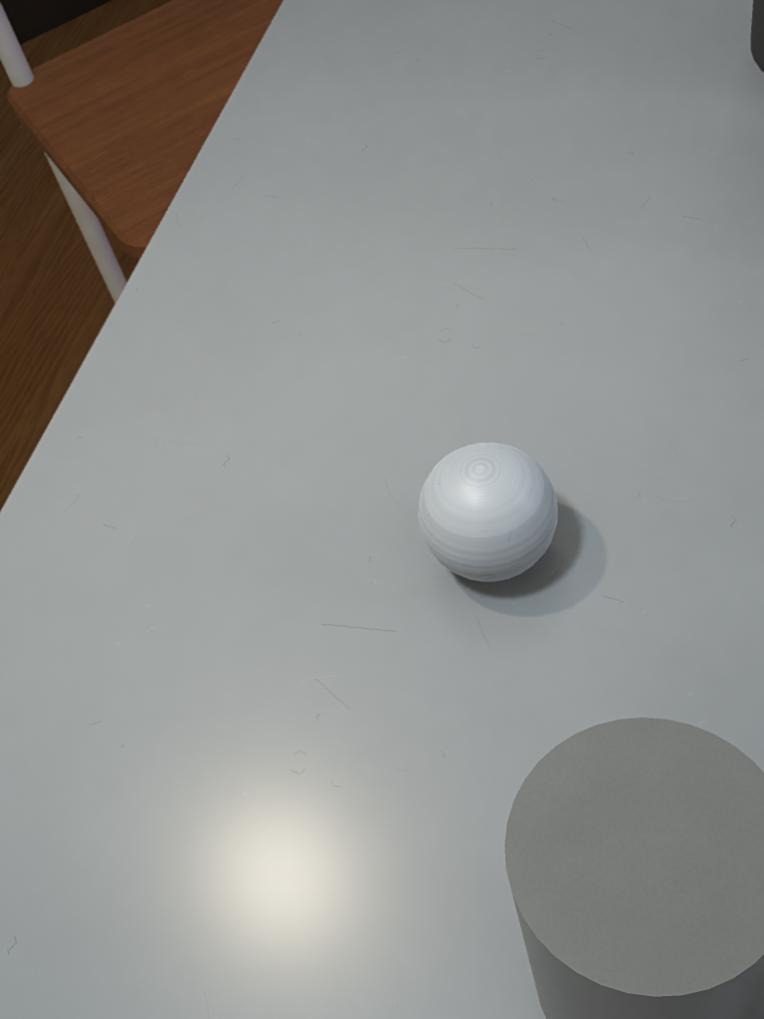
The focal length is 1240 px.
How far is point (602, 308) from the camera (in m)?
0.454
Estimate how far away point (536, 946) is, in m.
0.251
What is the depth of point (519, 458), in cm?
37.0
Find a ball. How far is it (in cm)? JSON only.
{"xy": [487, 511], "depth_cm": 36.0}
